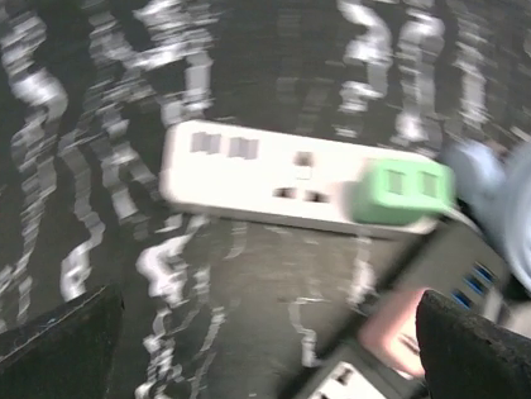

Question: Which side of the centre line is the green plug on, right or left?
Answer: right

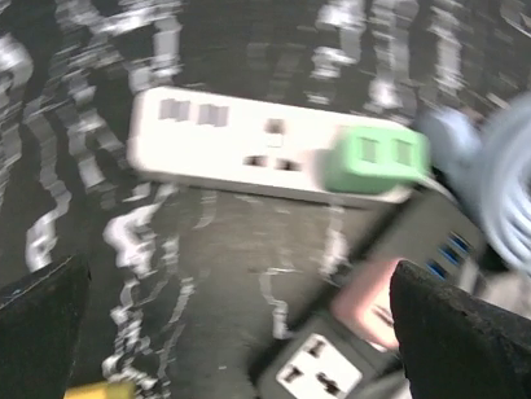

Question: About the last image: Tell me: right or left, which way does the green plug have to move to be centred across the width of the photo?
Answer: left

